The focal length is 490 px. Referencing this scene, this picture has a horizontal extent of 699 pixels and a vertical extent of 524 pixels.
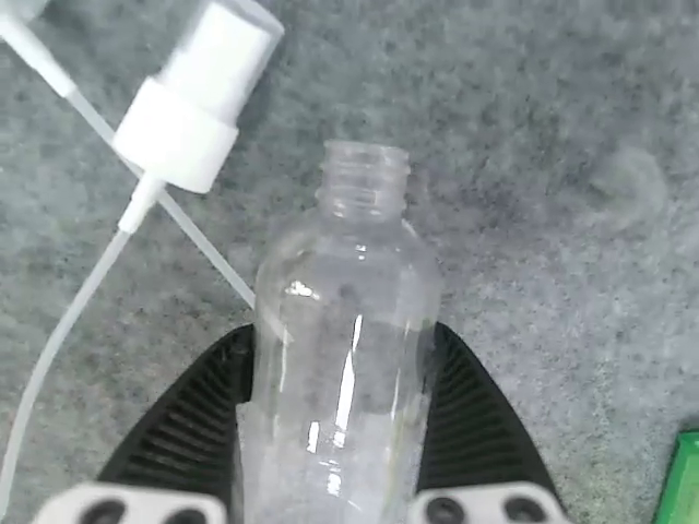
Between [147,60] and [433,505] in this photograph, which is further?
[147,60]

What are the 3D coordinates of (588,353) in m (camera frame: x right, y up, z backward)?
(0.073, -0.029, -0.158)

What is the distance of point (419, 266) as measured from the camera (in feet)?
0.433

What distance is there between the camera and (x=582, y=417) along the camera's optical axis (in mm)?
167

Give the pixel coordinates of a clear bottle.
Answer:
(350, 274)

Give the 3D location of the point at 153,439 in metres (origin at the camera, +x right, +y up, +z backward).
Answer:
(-0.036, -0.031, -0.088)

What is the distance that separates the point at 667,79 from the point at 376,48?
0.252 feet

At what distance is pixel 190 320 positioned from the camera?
0.476 ft

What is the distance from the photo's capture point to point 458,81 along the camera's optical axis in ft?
0.411

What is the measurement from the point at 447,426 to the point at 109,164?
0.104 meters

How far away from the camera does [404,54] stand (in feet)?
0.401

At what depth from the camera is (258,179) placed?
131 mm

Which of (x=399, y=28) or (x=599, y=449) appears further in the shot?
(x=599, y=449)

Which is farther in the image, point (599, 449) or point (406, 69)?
point (599, 449)

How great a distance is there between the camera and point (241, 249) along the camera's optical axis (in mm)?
138

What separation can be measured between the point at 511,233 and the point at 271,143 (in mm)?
71

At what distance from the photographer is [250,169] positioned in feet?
0.426
